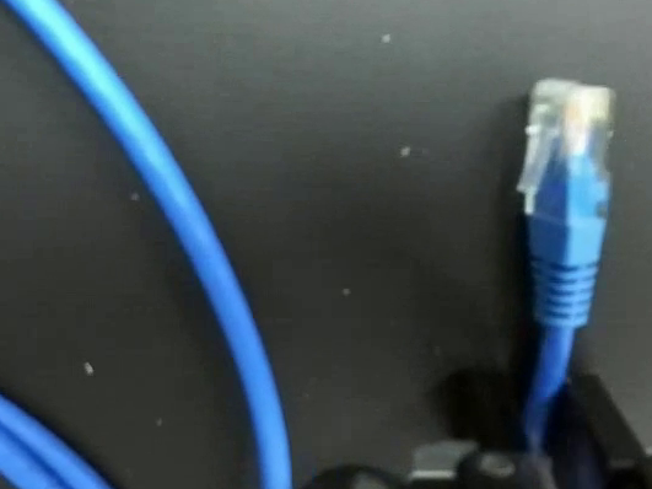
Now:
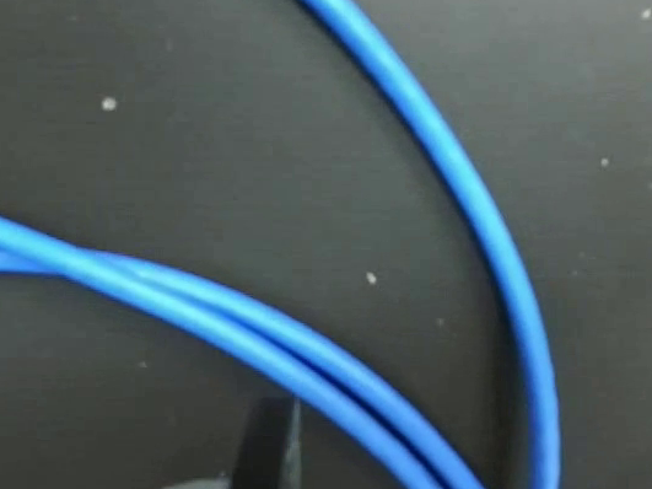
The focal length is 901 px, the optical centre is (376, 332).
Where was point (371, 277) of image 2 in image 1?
[88, 367]
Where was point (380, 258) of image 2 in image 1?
[99, 350]
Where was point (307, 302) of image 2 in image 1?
[16, 382]
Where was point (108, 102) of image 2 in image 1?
out of view
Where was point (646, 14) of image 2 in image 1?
[405, 152]
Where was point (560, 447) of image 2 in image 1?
out of view
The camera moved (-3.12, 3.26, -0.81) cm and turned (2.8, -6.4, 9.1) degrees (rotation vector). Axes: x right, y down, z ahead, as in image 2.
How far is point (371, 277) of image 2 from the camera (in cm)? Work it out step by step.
Same point in image 1: (88, 367)
Lens distortion: small
Without the rotation = (88, 367) rotated by (-2.8, 6.4, -9.1) degrees = (206, 446)
Disparity in y = 446 - 277 = 169 px
Pixels from centre = 446 - 332 = 114 px
Depth = (focal length * move down - pixels from centre * move ahead) / disparity = (901 * 3.26 - 114 * (-0.81)) / 169 = (2937.26 - (-92.34)) / 169 = 3029.6 / 169 = 17.9 cm
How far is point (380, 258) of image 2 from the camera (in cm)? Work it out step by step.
Same point in image 1: (99, 350)
Lens distortion: small
Without the rotation = (99, 350) rotated by (-2.8, 6.4, -9.1) degrees = (214, 428)
Disparity in y = 428 - 258 = 170 px
Pixels from centre = 428 - 332 = 96 px
Depth = (focal length * move down - pixels from centre * move ahead) / disparity = (901 * 3.26 - 96 * (-0.81)) / 170 = (2937.26 - (-77.76)) / 170 = 3015.02 / 170 = 17.7 cm
